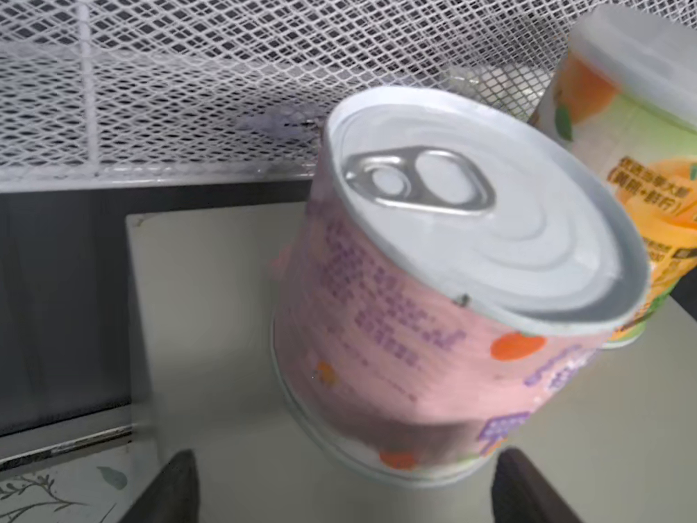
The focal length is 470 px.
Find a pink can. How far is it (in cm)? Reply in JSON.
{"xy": [468, 271], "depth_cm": 8.6}
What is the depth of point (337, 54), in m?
0.171
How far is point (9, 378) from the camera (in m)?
0.388
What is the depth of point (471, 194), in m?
0.103
